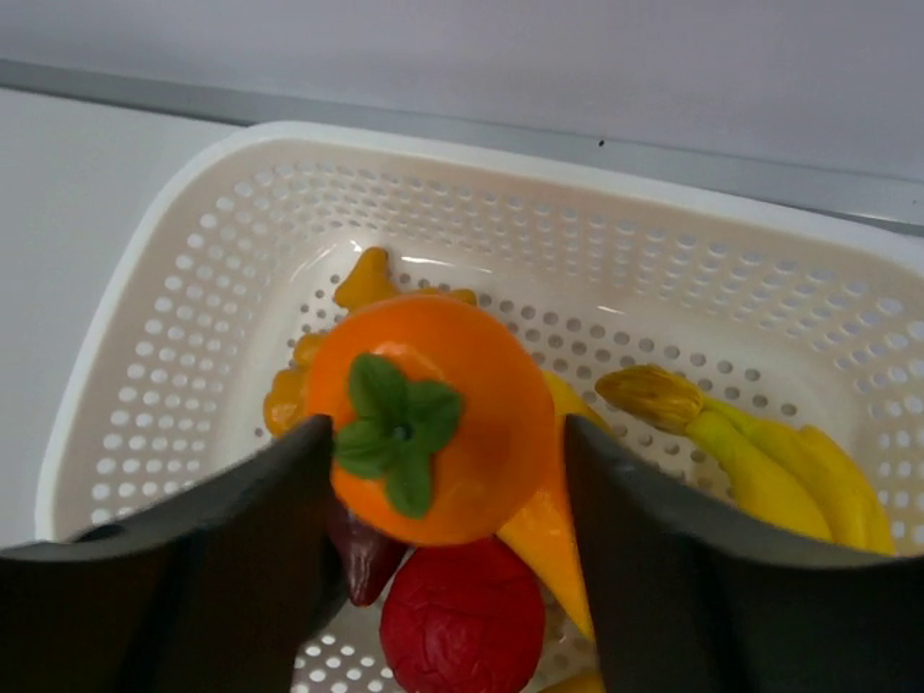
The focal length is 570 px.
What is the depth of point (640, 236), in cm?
21.8
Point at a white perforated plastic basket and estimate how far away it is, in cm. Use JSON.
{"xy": [784, 309], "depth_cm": 22.4}
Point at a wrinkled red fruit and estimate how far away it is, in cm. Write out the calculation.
Pixel: (464, 614)
Opposite edges: (383, 615), (543, 615)
Span in pixels = 543 - 383 = 160 px
Real span ≈ 6.4 cm
Depth = focal length × real span / span in pixels = 570 × 6.4 / 160 = 22.8 cm
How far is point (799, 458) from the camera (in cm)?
19.4
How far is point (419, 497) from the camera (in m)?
0.143
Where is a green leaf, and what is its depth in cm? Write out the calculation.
Pixel: (435, 404)
Opposite edges: (435, 381), (435, 451)
Span in pixels = 451 - 381 = 70 px
Real span ≈ 1.8 cm
Depth = focal length × real span / span in pixels = 570 × 1.8 / 70 = 14.7 cm
